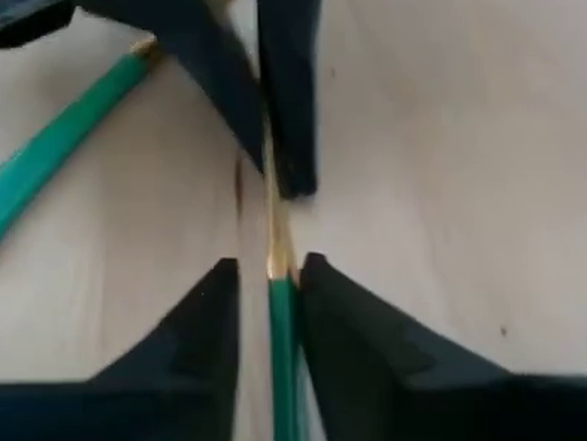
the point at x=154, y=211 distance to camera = 14 cm
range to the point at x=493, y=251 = 14 cm
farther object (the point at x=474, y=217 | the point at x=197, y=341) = The point at x=474, y=217
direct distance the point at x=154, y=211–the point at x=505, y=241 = 10 cm
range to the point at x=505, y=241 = 14 cm
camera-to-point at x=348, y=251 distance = 14 cm
